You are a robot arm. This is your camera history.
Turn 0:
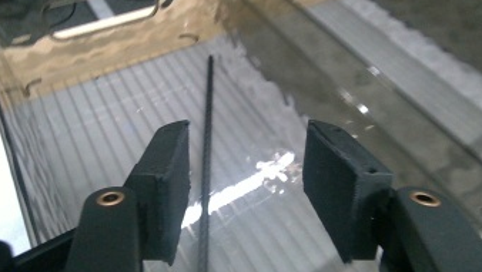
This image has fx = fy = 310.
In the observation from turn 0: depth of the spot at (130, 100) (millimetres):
231
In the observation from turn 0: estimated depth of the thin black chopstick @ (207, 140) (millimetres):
222
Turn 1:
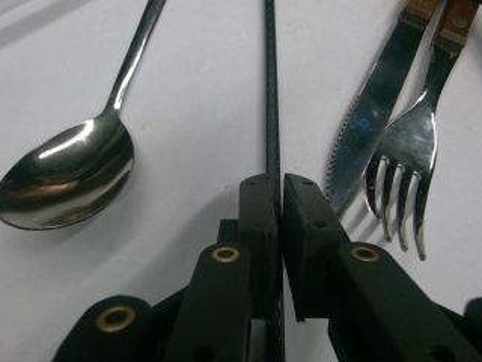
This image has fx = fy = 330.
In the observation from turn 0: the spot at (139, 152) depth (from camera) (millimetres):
209
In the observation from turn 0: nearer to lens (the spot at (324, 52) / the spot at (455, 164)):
spot at (455, 164)
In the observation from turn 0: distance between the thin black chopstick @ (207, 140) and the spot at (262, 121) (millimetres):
46
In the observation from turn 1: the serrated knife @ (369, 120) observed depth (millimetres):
128
